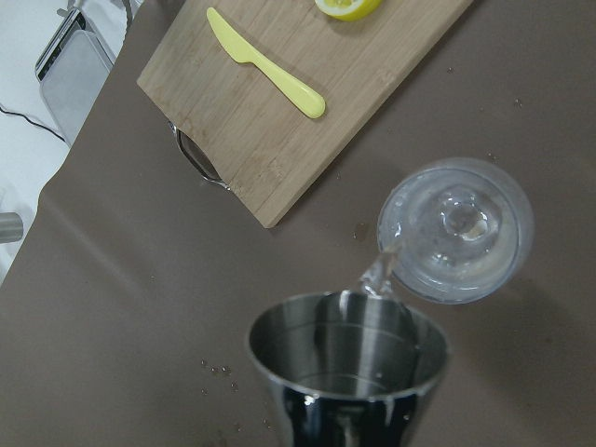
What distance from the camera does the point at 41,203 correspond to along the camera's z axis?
2.003 feet

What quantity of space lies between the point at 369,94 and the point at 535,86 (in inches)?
5.23

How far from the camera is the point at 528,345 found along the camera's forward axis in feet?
1.189

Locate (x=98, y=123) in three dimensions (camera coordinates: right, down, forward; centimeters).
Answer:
(-25.7, -13.2, 55.6)

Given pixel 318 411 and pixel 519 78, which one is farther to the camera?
pixel 519 78

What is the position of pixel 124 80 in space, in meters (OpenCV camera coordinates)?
(-0.213, -0.178, 0.530)

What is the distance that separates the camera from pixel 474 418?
0.386 meters

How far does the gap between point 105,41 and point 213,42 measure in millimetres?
323

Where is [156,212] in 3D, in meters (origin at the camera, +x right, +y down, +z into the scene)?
(-0.172, -0.016, 0.527)

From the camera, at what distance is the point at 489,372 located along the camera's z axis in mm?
378

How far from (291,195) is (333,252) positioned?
7.1 cm

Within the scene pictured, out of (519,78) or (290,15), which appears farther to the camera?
(290,15)

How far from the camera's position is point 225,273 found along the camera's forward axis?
0.491 meters

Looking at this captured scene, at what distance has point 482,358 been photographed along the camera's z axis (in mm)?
379

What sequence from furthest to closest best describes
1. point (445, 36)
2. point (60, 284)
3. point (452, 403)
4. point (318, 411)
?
point (60, 284), point (452, 403), point (445, 36), point (318, 411)

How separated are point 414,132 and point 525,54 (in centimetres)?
10.3

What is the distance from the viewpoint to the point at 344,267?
42.8 centimetres

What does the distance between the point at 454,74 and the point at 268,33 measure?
7.11 inches

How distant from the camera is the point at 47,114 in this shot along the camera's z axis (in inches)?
29.61

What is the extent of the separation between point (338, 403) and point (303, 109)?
0.959 ft

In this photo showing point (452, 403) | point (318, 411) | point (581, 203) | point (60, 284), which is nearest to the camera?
point (318, 411)

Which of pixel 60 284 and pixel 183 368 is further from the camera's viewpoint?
pixel 60 284

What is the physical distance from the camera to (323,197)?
1.414 ft
